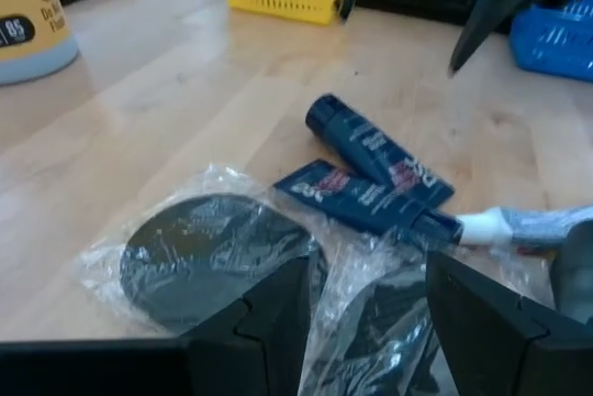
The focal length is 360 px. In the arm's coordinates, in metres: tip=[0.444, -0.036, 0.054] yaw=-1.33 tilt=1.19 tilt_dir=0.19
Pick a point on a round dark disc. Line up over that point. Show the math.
Round dark disc: at (216, 241)
Where the gripper would land: (351, 317)
Error right in the picture ≈ -0.058 m
Error up in the picture ≈ 0.040 m
Picture right, in the arm's axes = (cos(yaw), sin(yaw)) = (cos(-1.33), sin(-1.33)) = (0.238, -0.971)
Picture up, in the arm's axes = (-sin(yaw), cos(yaw)) = (0.971, 0.238)
Move = error right × picture right + error up × picture up = -0.058 × (0.238, -0.971) + 0.040 × (0.971, 0.238) = (0.025, 0.066) m
Target = tip + move = (0.444, -0.036) + (0.025, 0.066) = (0.469, 0.030) m
Distance to move = √(0.025² + 0.066²) = 0.071 m
Lined up already (within 0.02 m)? 0.071 ≥ 0.02, so no
